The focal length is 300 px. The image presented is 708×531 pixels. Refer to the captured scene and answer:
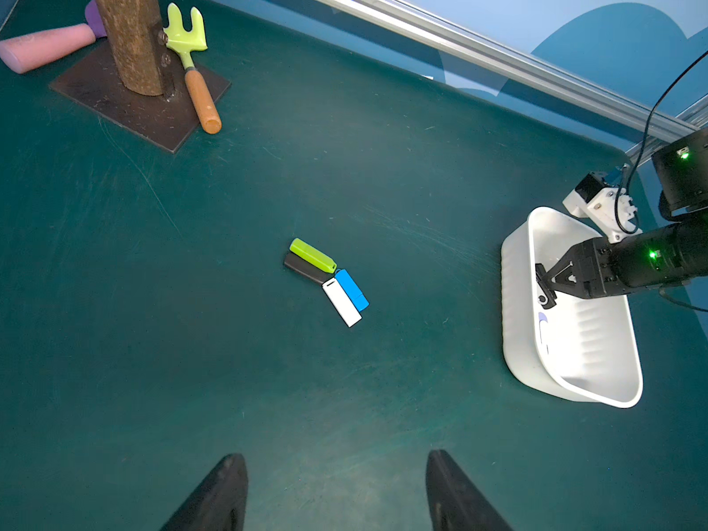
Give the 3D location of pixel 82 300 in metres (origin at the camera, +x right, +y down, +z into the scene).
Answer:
(-0.247, 0.030, 0.256)

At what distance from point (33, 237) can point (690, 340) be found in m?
0.922

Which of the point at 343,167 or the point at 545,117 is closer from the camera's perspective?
the point at 343,167

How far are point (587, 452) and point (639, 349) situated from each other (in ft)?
0.673

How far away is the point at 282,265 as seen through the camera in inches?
13.08

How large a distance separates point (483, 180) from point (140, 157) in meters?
0.486

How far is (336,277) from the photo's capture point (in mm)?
343

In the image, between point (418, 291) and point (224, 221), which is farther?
point (418, 291)

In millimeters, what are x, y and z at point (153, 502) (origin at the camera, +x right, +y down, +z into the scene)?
(-161, 178, 223)

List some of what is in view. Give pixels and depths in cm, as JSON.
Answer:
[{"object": "dark base plate", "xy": [140, 110], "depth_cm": 34.0}, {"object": "green toy rake", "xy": [190, 60], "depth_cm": 37.9}, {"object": "storage box", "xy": [516, 321], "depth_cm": 36.6}]

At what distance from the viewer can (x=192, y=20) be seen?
38.8cm

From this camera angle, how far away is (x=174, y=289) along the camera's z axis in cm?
28.6

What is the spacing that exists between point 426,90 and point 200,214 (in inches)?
17.30

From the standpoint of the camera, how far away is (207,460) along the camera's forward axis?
245mm

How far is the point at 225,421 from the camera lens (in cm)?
26.0

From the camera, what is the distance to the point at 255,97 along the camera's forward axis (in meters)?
0.409

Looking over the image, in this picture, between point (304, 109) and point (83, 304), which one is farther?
point (304, 109)

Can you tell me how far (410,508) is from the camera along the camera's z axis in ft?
0.933
